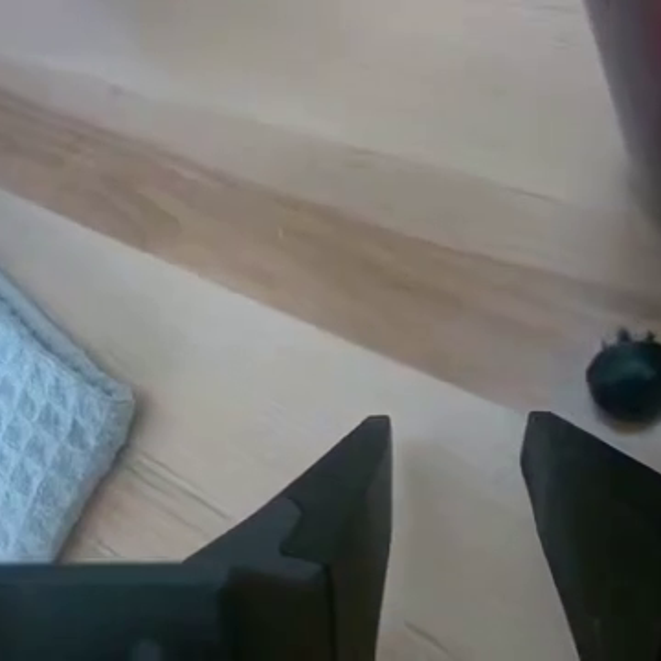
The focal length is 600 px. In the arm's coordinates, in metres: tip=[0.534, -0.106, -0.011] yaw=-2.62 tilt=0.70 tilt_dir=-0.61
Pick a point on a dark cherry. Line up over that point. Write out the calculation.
Dark cherry: at (634, 369)
Where the gripper would land: (464, 434)
Offset right in the picture: about 0.031 m
Offset up in the picture: about 0.009 m
Picture right, in the arm's axes = (cos(yaw), sin(yaw)) = (cos(-2.62), sin(-2.62)) = (-0.867, -0.498)
Picture up, in the arm's axes = (-sin(yaw), cos(yaw)) = (0.498, -0.867)
Move = offset right * picture right + offset up * picture up = 0.031 * (-0.867, -0.498) + 0.009 * (0.498, -0.867) = (-0.022, -0.023) m
Target = tip + move = (0.534, -0.106) + (-0.022, -0.023) = (0.512, -0.129) m
Distance to move = sqrt((-0.022)^2 + (-0.023)^2) = 0.032 m
Already lined up (within 0.02 m)? 0.032 >= 0.02, so no
